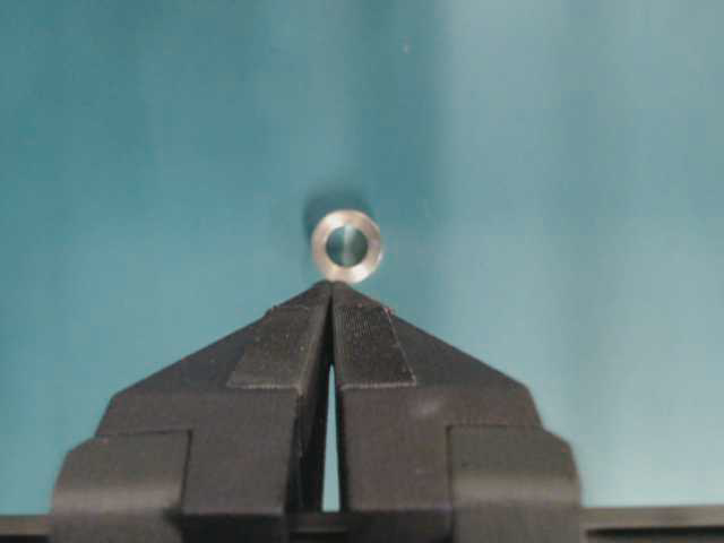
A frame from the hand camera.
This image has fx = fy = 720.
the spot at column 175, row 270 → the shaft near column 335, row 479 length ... No shaft visible
the spot at column 266, row 123 depth ... 25 centimeters
washer position in the image ... column 347, row 248
